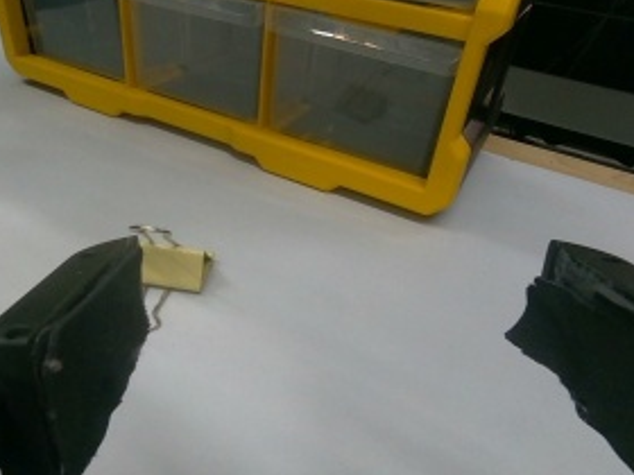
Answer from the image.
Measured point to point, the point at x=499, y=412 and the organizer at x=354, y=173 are 16.3 centimetres apart.
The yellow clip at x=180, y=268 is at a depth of 22.9 centimetres.
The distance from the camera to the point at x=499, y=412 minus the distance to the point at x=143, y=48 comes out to -15.4 centimetres.
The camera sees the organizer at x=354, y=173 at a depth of 30.9 centimetres.
